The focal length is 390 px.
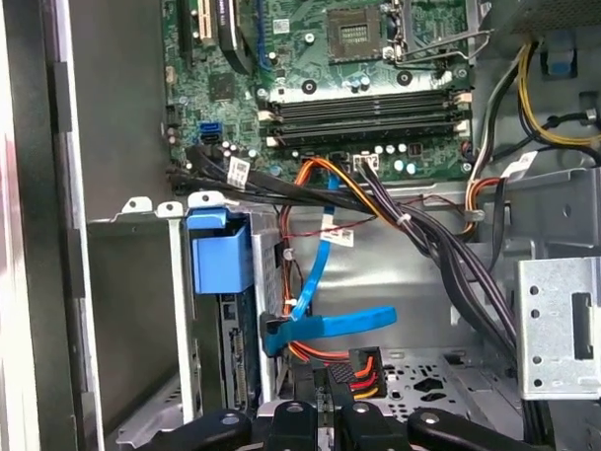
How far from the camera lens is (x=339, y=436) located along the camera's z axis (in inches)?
4.46

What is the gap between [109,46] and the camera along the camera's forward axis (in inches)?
9.34

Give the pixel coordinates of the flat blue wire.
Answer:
(346, 323)

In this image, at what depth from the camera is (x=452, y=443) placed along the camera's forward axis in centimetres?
9.8

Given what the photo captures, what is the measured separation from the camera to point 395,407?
25.0cm

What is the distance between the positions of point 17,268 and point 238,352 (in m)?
0.302

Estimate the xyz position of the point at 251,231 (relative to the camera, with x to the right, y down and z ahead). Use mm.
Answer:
(-24, 3, 194)

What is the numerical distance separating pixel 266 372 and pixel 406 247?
0.594ft

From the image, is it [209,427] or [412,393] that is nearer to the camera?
[209,427]

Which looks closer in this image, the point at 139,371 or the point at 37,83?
the point at 37,83

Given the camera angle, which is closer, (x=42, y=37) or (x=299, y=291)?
(x=42, y=37)

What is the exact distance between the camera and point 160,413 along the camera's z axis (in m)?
0.219

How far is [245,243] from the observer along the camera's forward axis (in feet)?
0.626

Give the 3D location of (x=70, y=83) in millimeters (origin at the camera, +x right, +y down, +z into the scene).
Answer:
(-105, -65, 177)

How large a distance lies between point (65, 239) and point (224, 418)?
0.119 m

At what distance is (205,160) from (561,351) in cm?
22.4

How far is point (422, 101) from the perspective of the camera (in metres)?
0.302

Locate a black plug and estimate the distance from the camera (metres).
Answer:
(363, 371), 0.184 metres

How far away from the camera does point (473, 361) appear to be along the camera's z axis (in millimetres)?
315
